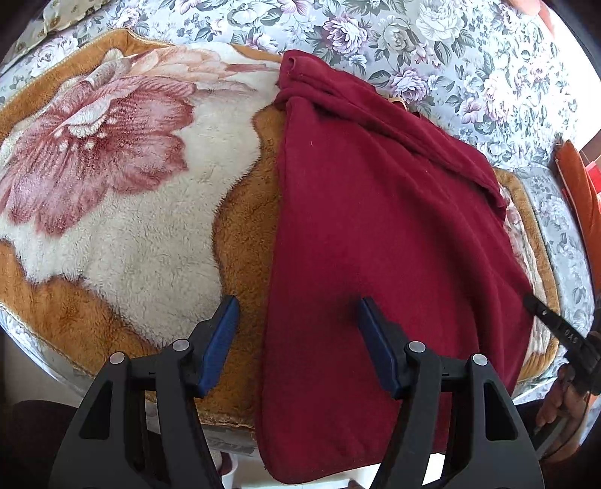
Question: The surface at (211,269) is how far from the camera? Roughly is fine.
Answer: 13 centimetres

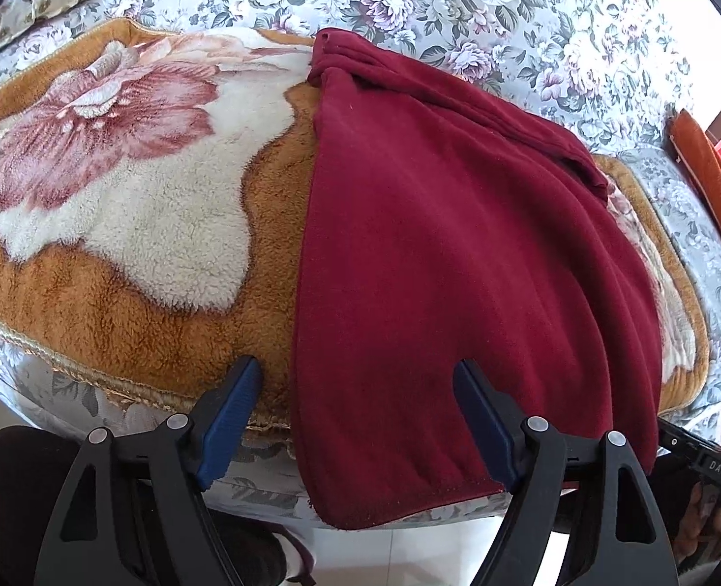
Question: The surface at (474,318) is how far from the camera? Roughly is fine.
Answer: 12 centimetres

